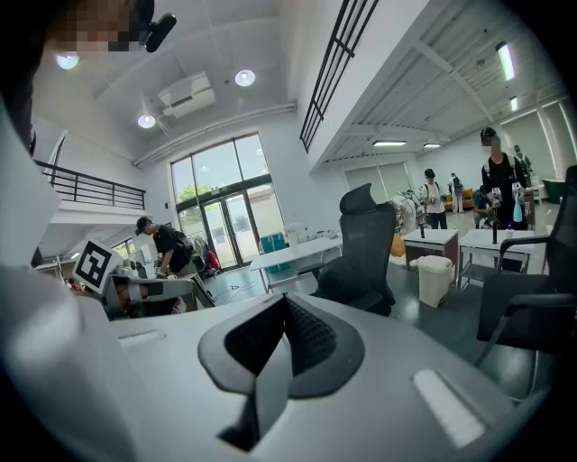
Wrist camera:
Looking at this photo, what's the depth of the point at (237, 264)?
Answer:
438.7 centimetres from the camera.
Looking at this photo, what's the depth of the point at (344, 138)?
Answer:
279.7 centimetres from the camera.
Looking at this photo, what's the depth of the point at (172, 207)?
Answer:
399.3 centimetres from the camera.
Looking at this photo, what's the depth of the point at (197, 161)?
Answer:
427.5 centimetres from the camera.
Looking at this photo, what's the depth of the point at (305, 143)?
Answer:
406.4 centimetres from the camera.
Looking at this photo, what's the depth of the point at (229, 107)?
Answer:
342.4 centimetres from the camera.
